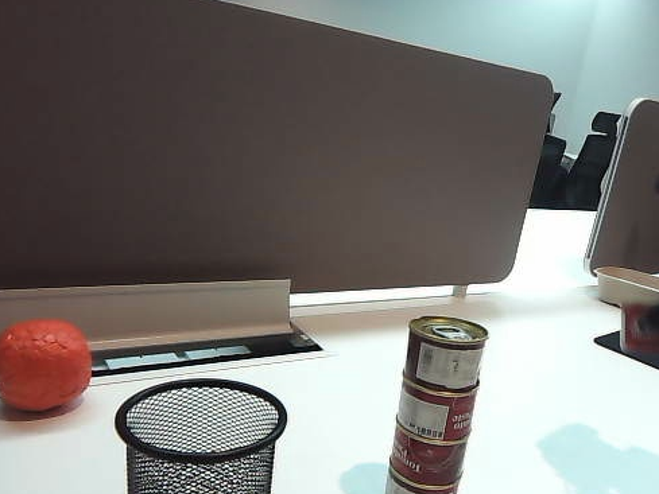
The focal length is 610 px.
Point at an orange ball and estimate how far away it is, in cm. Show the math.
Pixel: (39, 361)
Endpoints: (34, 319), (47, 413)
Size in pixels = √((47 − 34)² + (413 − 319)²) = 95 px
Physical size ≈ 7.5 cm
Depth = focal length × physical size ÷ size in pixels = 610 × 7.5 ÷ 95 = 48.2 cm
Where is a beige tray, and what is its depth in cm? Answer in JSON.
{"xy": [640, 280], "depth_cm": 111.5}
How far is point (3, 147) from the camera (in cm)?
55.4
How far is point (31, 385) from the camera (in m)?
0.463
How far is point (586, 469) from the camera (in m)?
0.540
